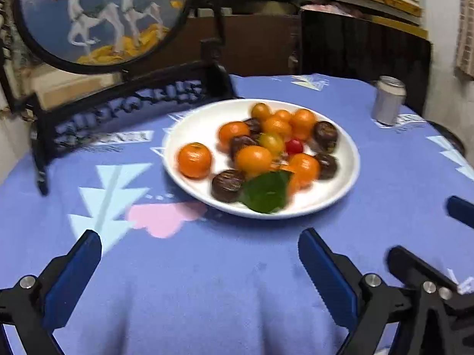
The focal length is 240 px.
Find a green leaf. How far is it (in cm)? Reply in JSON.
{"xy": [263, 194], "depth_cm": 19.7}
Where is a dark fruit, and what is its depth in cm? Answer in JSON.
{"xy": [227, 184], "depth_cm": 24.1}
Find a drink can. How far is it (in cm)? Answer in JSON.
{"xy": [391, 89], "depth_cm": 32.4}
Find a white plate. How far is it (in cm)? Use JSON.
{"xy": [199, 127], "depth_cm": 35.8}
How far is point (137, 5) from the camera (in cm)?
30.3
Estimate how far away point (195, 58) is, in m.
1.060
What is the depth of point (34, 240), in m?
0.227
